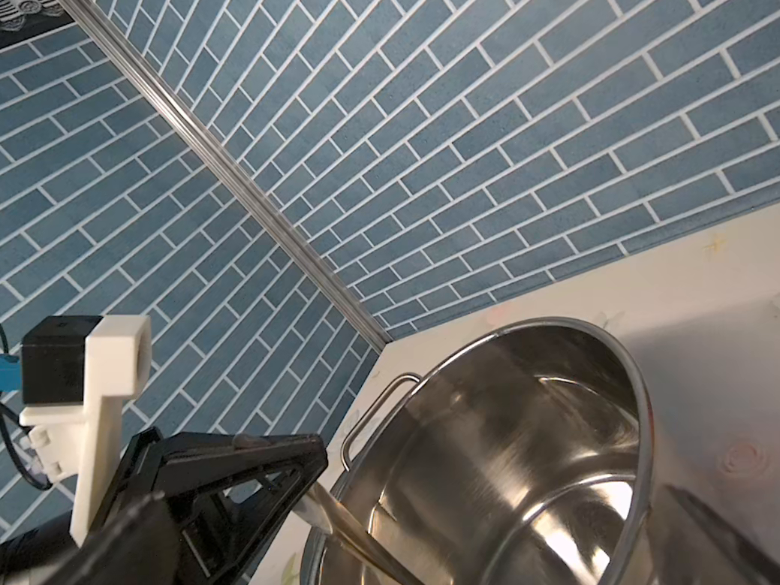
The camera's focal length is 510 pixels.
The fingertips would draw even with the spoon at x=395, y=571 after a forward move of 13.9 cm.
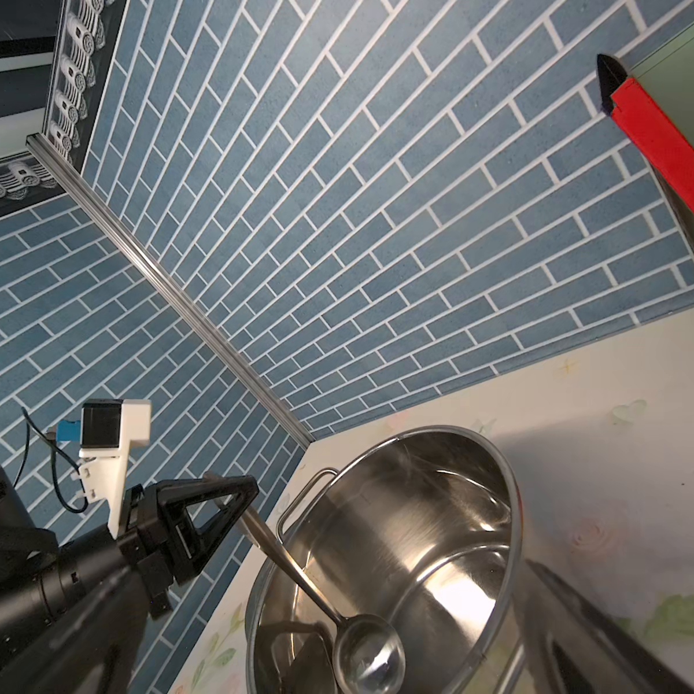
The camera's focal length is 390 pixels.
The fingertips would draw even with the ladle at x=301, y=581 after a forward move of 17.8 cm.
